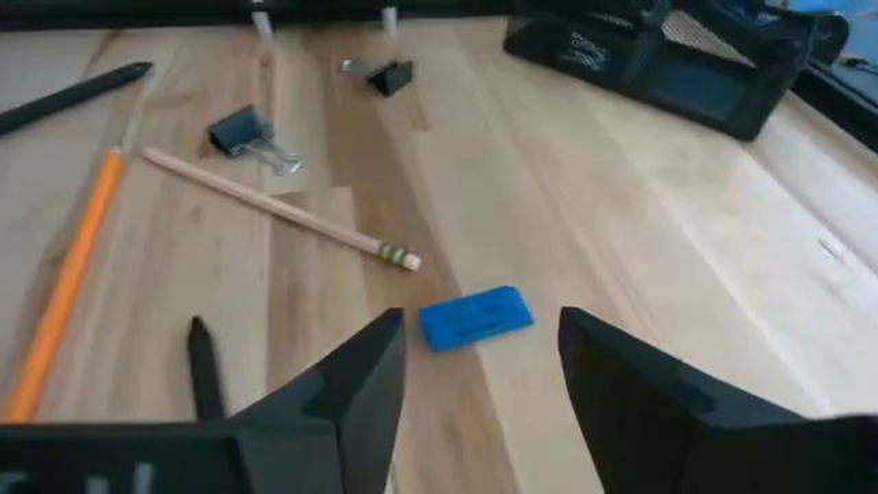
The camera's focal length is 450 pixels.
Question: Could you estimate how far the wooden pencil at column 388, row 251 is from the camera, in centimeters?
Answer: 21.6 cm

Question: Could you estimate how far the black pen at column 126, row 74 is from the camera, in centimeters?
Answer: 30.3 cm

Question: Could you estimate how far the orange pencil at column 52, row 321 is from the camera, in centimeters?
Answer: 18.3 cm

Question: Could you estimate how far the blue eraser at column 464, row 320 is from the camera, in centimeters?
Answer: 19.4 cm

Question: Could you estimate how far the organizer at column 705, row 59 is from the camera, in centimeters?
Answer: 36.5 cm

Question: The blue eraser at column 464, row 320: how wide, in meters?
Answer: 0.020 m

